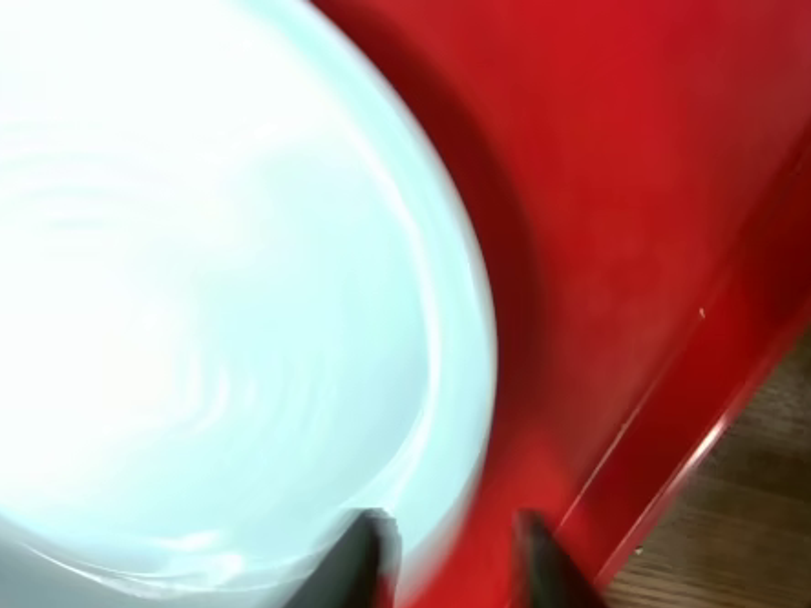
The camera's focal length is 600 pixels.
**Left or right of the claw is the red tray at (685, 143)?**
Right.

**vertical gripper-frame offset to the red tray at (685, 143)?**
Up 5.2 cm.

